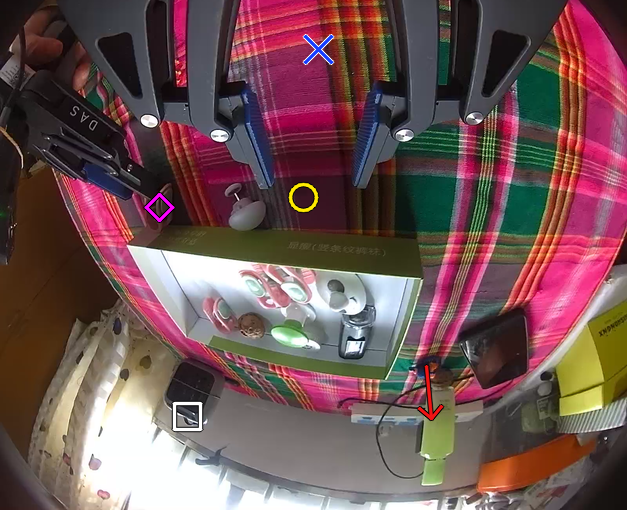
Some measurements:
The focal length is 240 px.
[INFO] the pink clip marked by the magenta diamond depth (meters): 0.17
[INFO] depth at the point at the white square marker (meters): 0.34
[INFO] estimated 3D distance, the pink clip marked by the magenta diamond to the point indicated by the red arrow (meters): 0.41
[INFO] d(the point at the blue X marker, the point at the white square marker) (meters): 0.57
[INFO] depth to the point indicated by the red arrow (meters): 0.24
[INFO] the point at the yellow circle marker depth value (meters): 0.15
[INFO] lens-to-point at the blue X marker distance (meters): 0.09
